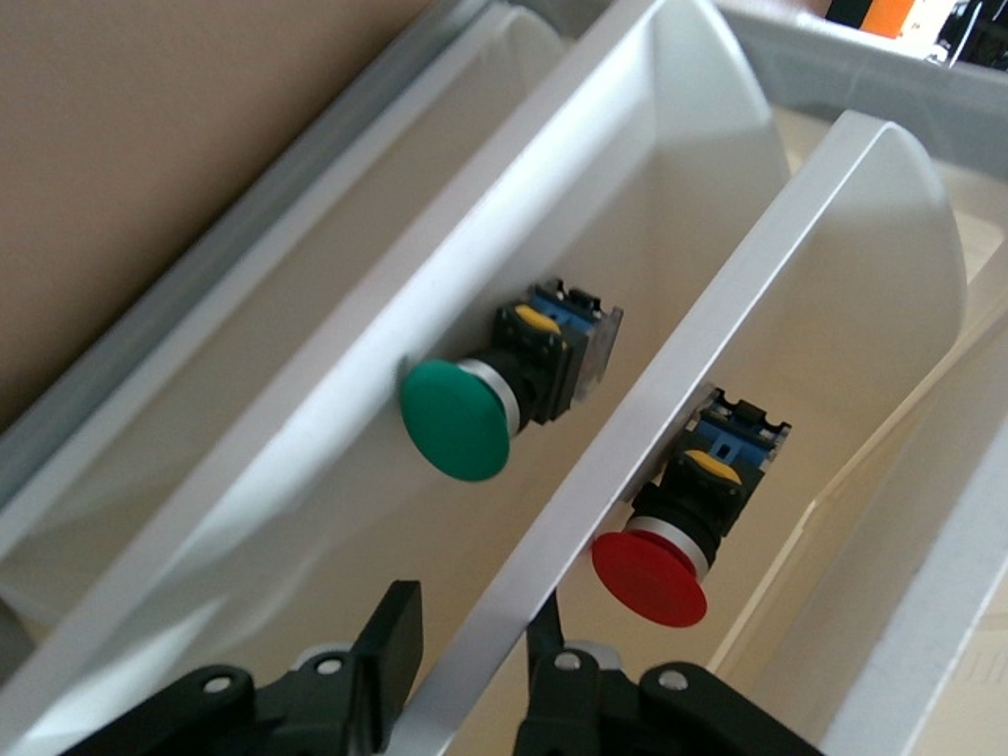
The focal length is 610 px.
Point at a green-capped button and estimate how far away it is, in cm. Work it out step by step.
Location: (452, 419)
Endpoints: (414, 366), (497, 473)
Apparent size = sqrt((497 - 414)**2 + (473 - 366)**2) = 135 px
Physical size ~ 3.9 cm
Distance from the camera = focal length * physical size / apparent size = 610 * 3.9 / 135 = 17.6 cm
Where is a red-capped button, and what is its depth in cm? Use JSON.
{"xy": [649, 577], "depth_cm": 17.4}
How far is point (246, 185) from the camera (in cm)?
20.4
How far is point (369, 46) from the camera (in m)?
0.213
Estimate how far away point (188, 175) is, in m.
0.188
